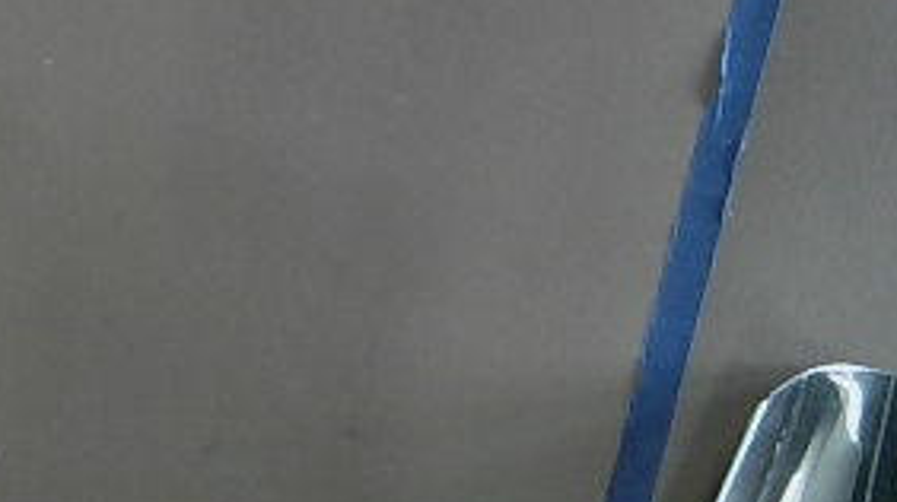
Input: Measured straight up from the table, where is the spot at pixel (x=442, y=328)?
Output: Its height is 0 mm.
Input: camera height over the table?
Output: The camera is at 332 mm.
